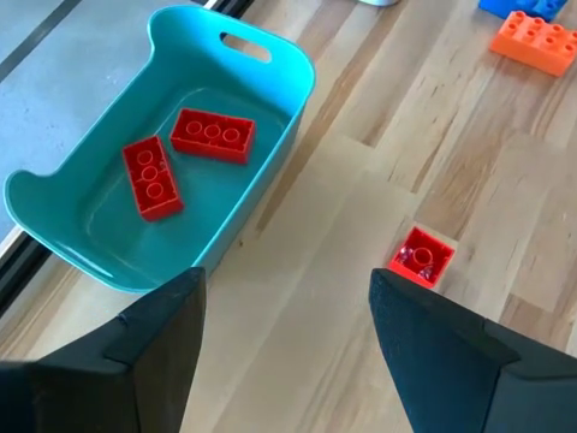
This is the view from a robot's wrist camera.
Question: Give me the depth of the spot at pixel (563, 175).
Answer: 321 mm

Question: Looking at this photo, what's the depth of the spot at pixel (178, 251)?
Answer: 296 mm

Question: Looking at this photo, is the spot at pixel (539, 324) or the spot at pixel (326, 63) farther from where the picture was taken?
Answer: the spot at pixel (326, 63)

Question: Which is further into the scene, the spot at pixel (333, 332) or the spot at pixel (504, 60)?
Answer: the spot at pixel (504, 60)

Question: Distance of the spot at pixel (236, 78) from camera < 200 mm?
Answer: no

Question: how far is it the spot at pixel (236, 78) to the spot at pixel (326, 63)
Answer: 92 mm

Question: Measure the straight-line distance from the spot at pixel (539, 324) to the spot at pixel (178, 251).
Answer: 261 mm

